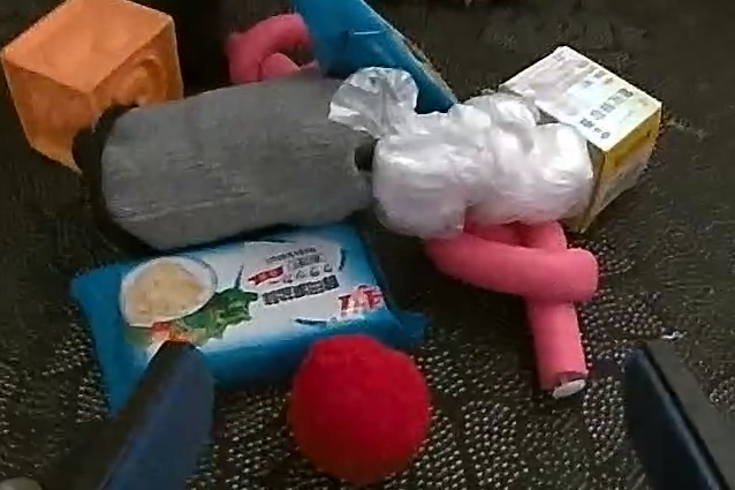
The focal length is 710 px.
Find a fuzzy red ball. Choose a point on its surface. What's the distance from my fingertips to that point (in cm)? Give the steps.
Where the fingertips would meet: pixel (415, 345), depth ≈ 13.1 cm
Fuzzy red ball: pixel (360, 407), depth ≈ 17.7 cm
Forward = object depth - fingertip depth = 17.7 - 13.1 = 4.6 cm
Right of the fingertips ≈ -1.4 cm
Down from the fingertips ≈ 2.9 cm
Distance = sqrt(forward^2 + right^2 + down^2) = sqrt(4.6^2 + (-1.4)^2 + 2.9^2) = 5.6 cm
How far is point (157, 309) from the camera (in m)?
0.21
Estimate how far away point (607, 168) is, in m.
0.25
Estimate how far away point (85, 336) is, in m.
0.22
